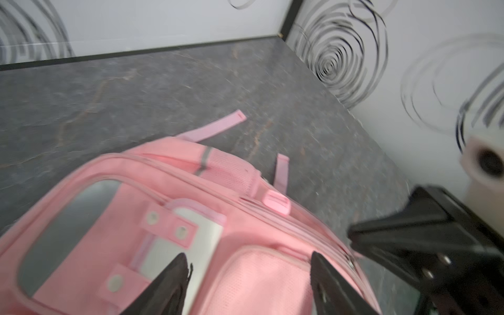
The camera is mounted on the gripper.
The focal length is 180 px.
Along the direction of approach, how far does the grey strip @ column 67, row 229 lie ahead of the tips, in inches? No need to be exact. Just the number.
2

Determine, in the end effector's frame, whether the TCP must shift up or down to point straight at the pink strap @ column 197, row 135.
down

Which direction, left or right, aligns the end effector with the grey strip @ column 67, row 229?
left

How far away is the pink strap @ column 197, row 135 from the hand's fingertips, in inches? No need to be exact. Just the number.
11

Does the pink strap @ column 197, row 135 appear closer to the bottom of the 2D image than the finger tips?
no

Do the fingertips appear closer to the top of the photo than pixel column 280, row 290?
yes

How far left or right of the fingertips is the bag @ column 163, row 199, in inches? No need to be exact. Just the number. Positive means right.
-4

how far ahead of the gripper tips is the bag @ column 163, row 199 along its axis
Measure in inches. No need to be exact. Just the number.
4

